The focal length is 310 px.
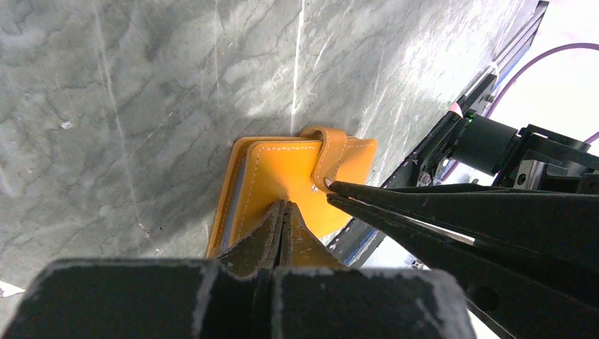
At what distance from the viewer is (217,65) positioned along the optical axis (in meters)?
0.108

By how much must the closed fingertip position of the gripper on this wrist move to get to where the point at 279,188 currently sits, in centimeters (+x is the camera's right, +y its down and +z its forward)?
(-0.3, -0.9, -0.5)

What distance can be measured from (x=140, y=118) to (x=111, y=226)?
0.041m

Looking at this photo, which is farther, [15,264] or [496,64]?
[496,64]

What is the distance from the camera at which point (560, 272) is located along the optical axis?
0.085 meters

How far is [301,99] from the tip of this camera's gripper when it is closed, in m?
0.054

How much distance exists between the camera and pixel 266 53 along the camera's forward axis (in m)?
0.121

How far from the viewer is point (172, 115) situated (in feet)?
0.342

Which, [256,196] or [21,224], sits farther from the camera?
[256,196]

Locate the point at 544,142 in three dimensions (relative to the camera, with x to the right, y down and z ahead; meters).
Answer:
(0.255, -0.030, 0.311)

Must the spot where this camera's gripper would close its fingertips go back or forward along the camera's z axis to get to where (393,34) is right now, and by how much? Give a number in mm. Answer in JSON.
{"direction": "forward", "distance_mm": 34}

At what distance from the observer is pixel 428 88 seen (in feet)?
0.889

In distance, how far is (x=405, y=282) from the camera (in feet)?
0.107

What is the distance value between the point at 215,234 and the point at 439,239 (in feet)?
0.320

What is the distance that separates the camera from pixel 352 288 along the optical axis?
0.106ft

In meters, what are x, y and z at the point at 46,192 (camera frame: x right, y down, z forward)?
(-0.073, 0.006, 0.087)

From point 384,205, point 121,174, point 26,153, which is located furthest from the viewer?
point 384,205

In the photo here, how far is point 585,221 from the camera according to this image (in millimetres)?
81

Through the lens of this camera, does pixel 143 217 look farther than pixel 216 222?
No

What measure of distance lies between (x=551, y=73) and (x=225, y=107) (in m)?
0.651

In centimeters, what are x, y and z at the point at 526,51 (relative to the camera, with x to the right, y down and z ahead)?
(39.6, -20.9, 52.4)

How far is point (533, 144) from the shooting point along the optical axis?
32.1cm

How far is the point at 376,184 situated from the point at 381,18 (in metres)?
0.158

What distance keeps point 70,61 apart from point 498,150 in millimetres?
393

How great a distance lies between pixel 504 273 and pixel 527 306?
0.033 ft

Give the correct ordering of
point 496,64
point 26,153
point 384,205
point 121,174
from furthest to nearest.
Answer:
point 496,64
point 384,205
point 121,174
point 26,153

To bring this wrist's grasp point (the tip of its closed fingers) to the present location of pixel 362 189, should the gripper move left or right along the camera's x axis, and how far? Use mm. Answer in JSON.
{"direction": "right", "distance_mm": 35}
